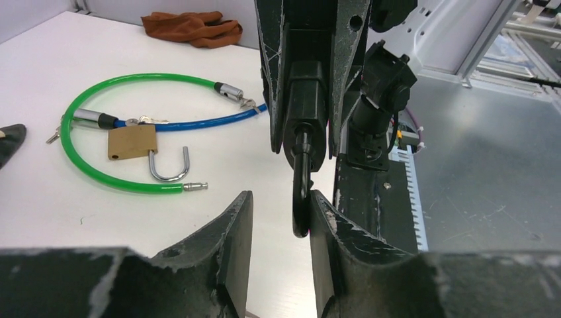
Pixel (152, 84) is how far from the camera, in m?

0.546 m

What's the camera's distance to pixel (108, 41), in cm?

63.2 cm

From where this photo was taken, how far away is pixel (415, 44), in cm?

39.4 cm

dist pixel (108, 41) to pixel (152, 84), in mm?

203 mm

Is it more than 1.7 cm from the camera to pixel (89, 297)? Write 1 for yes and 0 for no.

1

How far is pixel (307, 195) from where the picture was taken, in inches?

5.4 in

